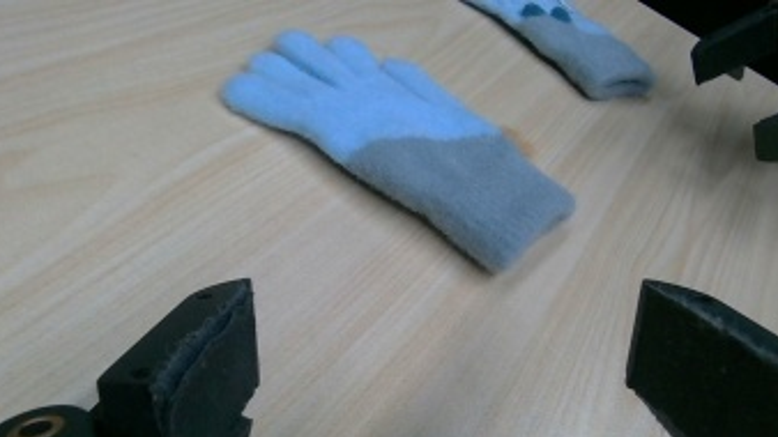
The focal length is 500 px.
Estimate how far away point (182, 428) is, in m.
0.07
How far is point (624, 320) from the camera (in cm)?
18.0
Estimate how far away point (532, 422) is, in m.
0.14
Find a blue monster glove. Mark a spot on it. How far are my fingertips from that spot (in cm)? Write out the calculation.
Where the fingertips would meet: at (443, 309), depth: about 11.4 cm
Blue monster glove: at (369, 109), depth: about 18.9 cm
Ahead = object depth - fingertip depth = 18.9 - 11.4 = 7.5 cm
Right of the fingertips: about -2.1 cm
Down from the fingertips: about -7.1 cm
Total distance = sqrt(ahead^2 + right^2 + down^2) = sqrt(7.5^2 + (-2.1)^2 + (-7.1)^2) = 10.5 cm
